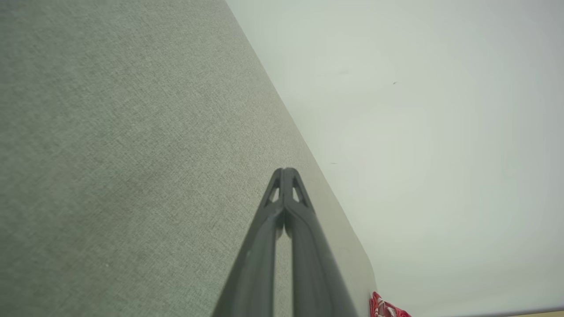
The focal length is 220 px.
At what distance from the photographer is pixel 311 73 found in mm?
560

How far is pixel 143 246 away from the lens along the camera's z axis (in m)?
0.127

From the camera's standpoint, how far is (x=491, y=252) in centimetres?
69.8

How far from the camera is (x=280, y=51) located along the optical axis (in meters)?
0.544

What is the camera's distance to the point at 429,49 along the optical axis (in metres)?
0.473

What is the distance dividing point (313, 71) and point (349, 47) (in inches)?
4.01

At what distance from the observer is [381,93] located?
55.2 cm

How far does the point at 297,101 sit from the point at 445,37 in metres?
0.368

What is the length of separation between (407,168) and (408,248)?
336 mm

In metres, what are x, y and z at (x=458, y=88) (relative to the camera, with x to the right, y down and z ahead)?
(0.436, -0.156, 0.500)

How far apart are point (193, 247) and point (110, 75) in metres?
0.129

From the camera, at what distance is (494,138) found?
1.776ft

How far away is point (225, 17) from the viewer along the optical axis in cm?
29.4

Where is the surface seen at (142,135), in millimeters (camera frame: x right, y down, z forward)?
(-93, -12, 144)

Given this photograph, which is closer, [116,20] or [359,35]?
[116,20]

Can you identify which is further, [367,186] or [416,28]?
[367,186]

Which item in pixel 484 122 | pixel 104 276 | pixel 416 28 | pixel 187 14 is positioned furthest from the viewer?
pixel 484 122
